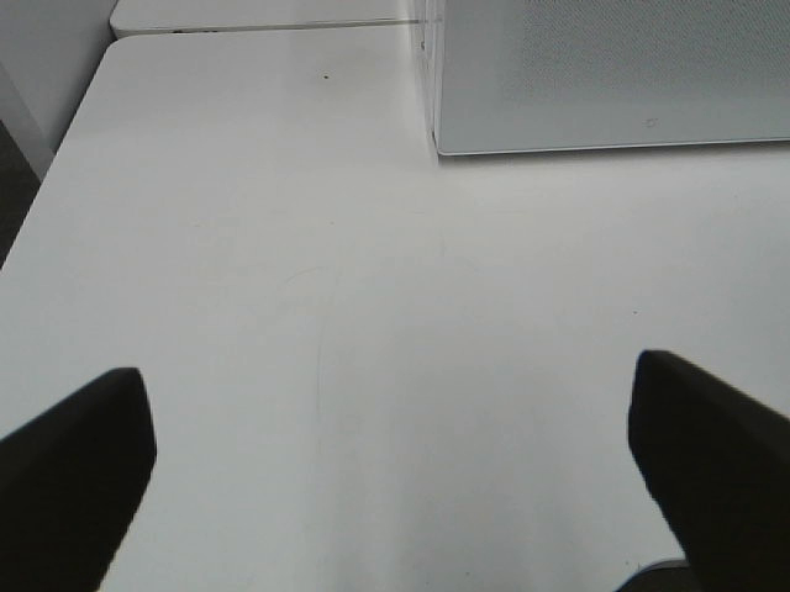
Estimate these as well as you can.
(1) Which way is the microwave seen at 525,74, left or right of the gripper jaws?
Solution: right
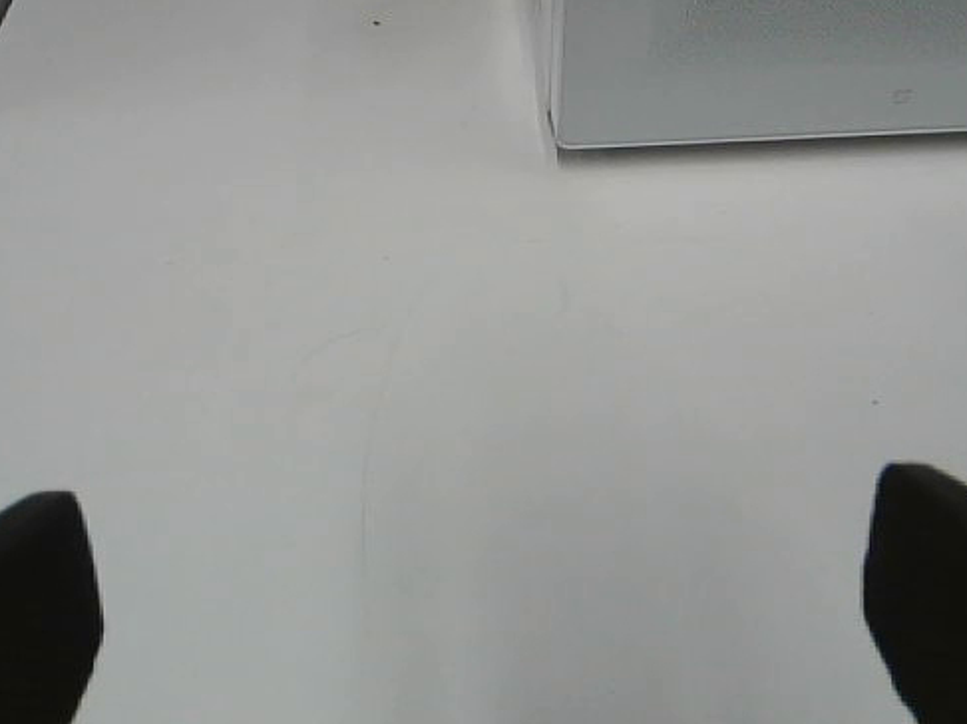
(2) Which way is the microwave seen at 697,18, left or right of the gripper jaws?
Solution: right
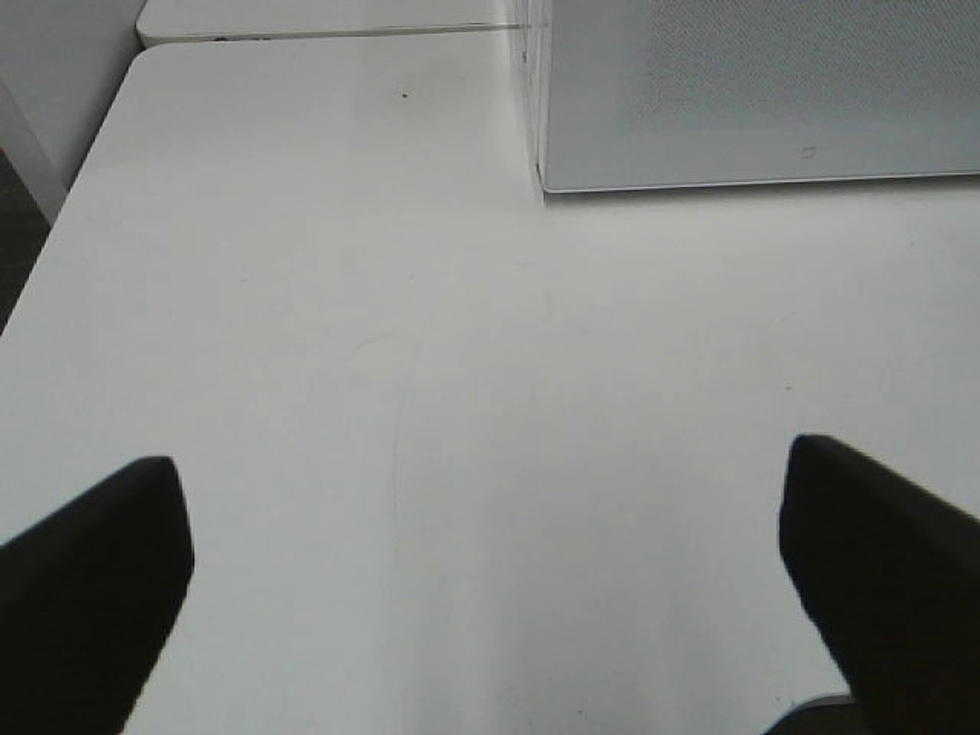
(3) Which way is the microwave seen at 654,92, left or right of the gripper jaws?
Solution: right
